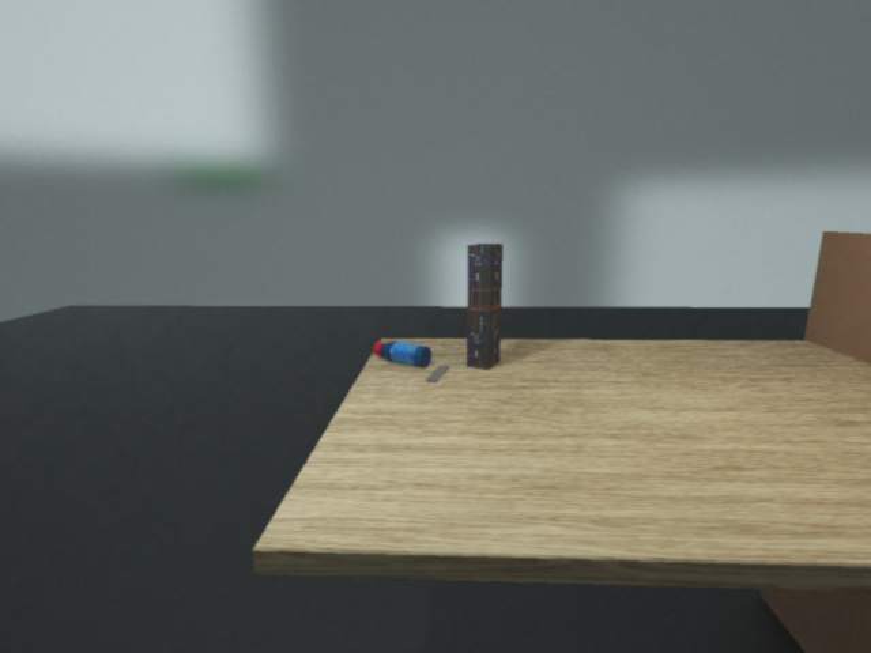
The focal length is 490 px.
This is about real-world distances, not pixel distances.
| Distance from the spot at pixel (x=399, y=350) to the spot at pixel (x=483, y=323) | 18.1 centimeters |
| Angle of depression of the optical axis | 13 degrees |
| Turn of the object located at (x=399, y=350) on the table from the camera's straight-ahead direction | 58 degrees |
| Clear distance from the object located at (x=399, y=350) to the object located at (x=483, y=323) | 7.3 centimeters |
